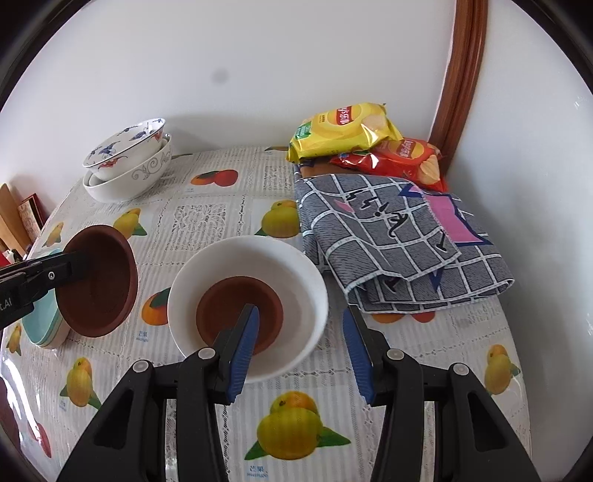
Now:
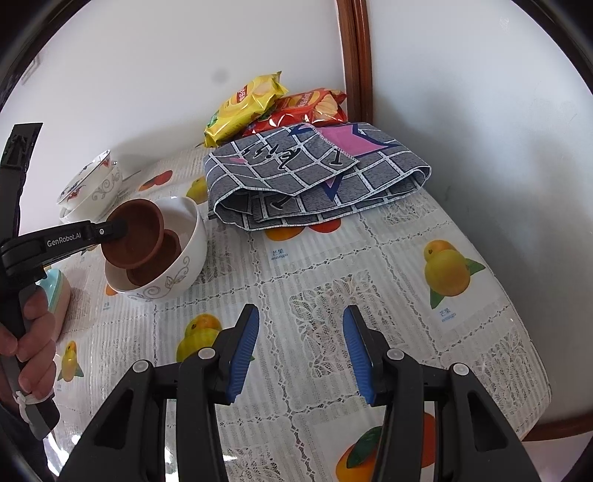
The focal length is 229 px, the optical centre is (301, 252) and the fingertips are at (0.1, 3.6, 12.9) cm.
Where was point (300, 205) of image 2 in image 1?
[410, 291]
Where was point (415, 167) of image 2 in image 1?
[506, 279]
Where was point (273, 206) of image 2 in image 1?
[387, 287]
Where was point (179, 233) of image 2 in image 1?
[281, 292]
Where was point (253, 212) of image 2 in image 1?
[369, 290]
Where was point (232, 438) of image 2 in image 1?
out of view
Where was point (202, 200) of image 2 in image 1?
[285, 235]
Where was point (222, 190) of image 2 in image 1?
[357, 268]
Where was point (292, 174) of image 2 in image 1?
[403, 248]
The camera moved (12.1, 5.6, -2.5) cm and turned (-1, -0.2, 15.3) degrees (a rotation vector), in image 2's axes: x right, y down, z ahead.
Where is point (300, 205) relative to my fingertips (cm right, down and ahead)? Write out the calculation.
Same point in image 1: (410, 291)
Lens distortion: too large to triangulate
Depth by eye: about 24.2 cm
Right of the camera = (x - centre x) * depth / focal length = (300 - 301) * 24.2 / 229 = -0.1 cm
Down from the camera = (y - centre y) * depth / focal length = (205 - 252) * 24.2 / 229 = -5.0 cm
Offset = (right, down, depth) - fingertips = (-0.1, -5.0, 24.2) - (0.1, 3.6, 12.9) = (-0.2, -8.6, 11.3) cm
Between the fingers? no
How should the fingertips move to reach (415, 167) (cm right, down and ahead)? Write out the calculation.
Same point in image 1: (506, 279)
Lens distortion: too large to triangulate
Depth by eye: about 21.5 cm
Right of the camera: about 12.5 cm
Down from the camera: about -9.3 cm
Offset = (right, down, depth) - fingertips = (12.5, -9.3, 21.5) - (0.1, 3.6, 12.9) = (12.4, -12.9, 8.6) cm
Between the fingers? no
